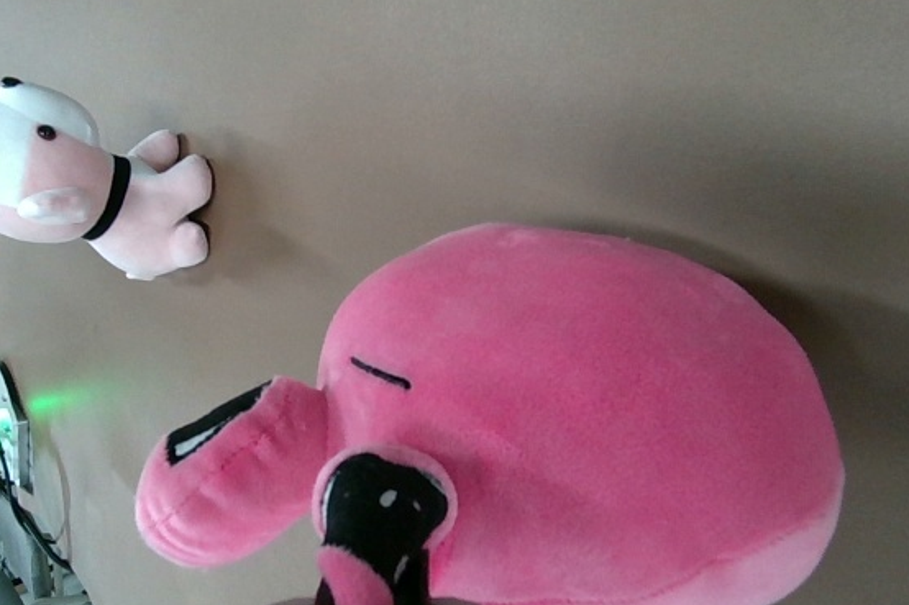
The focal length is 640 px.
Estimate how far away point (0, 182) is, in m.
0.426
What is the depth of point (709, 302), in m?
0.201
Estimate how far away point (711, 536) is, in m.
0.166
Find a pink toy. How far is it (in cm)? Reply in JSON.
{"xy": [617, 430], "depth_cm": 17.0}
